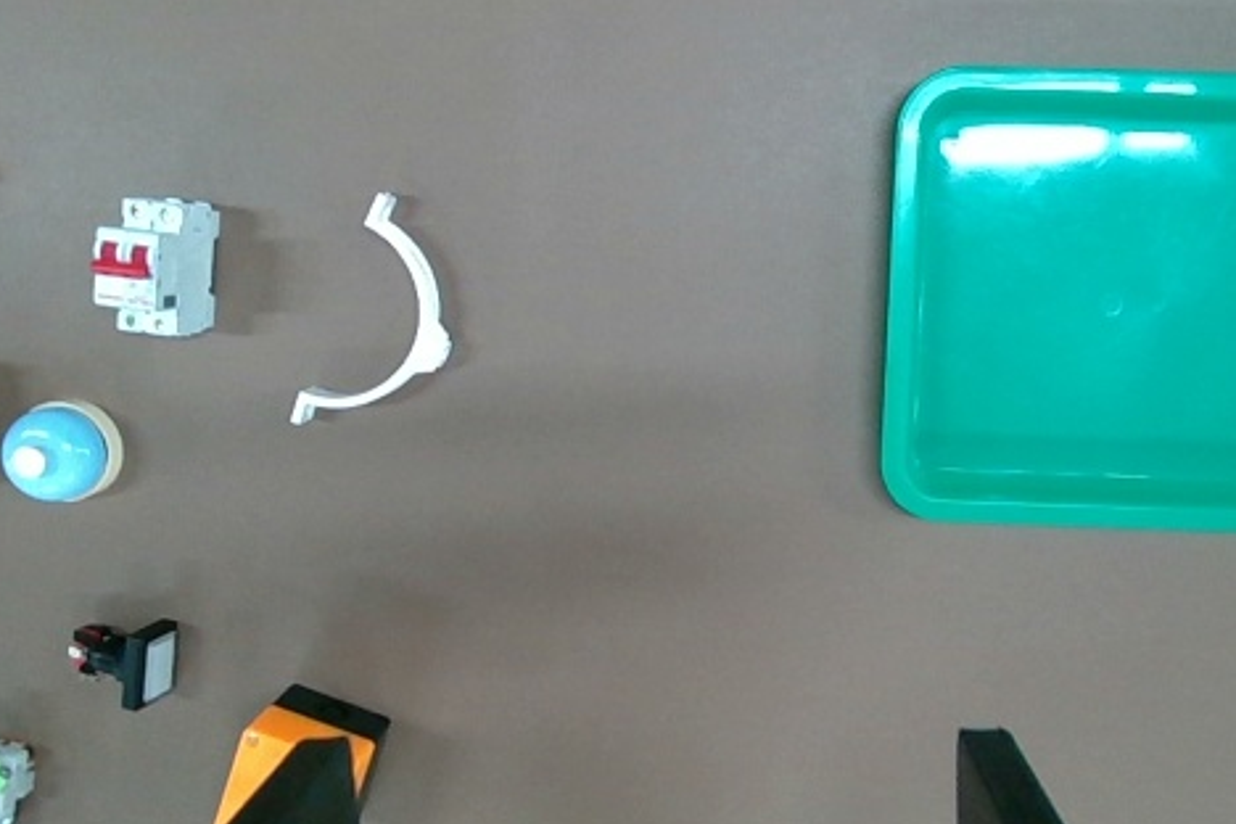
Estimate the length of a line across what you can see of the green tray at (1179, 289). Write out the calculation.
Physical size ≈ 26.3 cm
Opposite edges: (1177, 526), (1192, 74)
Size in the image = √((1192 − 1177)² + (526 − 74)²) = 452 px
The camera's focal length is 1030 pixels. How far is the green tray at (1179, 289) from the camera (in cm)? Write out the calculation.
Distance from the camera = focal length × physical size ÷ size in the image = 1030 × 26.3 ÷ 452 = 59.9 cm
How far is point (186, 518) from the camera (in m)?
0.658
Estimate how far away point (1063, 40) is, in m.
0.594
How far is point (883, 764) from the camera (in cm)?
66.4
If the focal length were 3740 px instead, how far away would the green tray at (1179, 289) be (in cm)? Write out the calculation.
Distance from the camera = focal length × physical size ÷ size in the image = 3740 × 26.3 ÷ 452 = 217.6 cm
